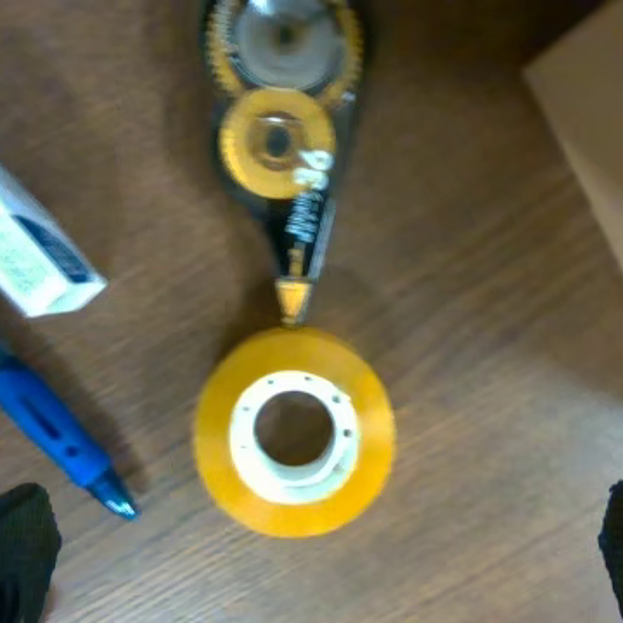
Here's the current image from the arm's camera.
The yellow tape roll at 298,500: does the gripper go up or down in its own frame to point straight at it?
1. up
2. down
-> 2.
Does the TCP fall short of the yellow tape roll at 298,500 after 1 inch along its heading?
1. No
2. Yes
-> 2.
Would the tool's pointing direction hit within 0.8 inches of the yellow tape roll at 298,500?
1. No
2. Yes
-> 1.
